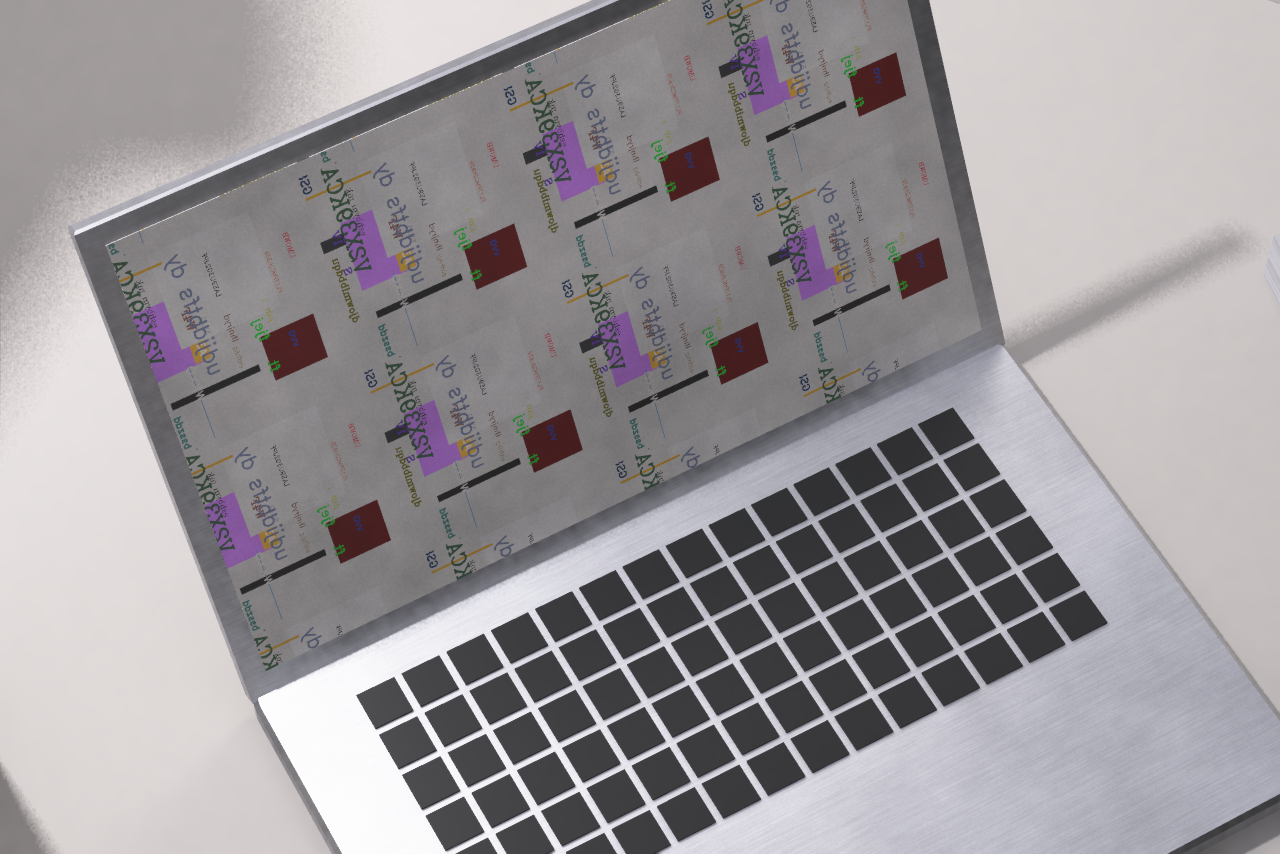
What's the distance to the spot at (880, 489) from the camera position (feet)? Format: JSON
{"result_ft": 4.3}

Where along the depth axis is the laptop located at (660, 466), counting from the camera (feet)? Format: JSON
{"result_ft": 4.3}

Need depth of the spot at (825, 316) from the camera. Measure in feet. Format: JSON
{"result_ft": 4.3}

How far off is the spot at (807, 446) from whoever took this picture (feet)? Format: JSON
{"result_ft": 4.3}

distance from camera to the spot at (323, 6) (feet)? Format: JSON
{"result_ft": 4.8}

